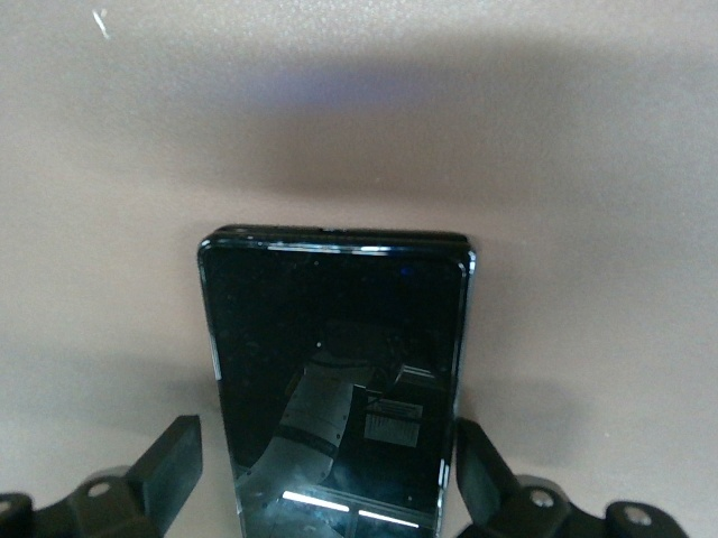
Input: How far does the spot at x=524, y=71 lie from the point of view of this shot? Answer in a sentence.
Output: Its depth is about 96 mm.
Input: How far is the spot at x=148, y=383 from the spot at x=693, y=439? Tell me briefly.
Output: Somewhere around 178 mm.
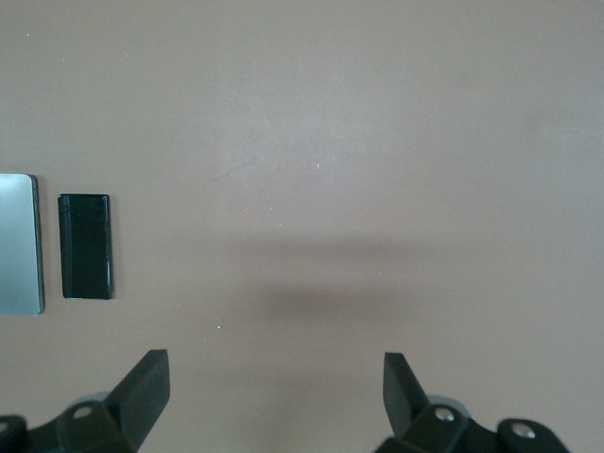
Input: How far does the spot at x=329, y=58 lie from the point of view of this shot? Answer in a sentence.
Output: Its depth is about 503 mm.
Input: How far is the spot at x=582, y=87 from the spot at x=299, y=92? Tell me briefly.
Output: Somewhere around 394 mm.
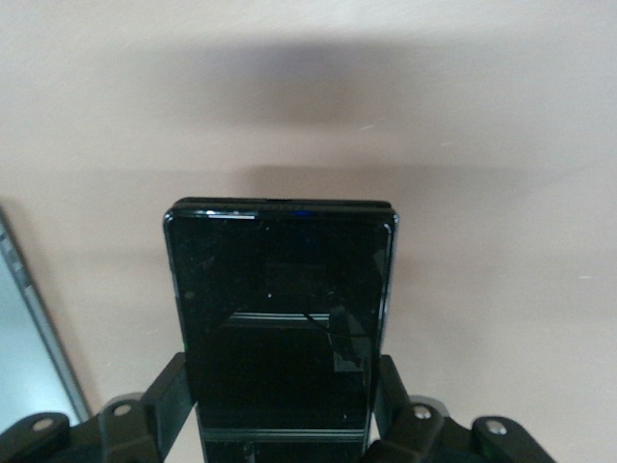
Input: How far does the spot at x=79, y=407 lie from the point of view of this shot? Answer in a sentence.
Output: Its depth is about 259 mm.
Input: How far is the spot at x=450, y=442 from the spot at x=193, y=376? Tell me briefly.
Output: Somewhere around 89 mm.
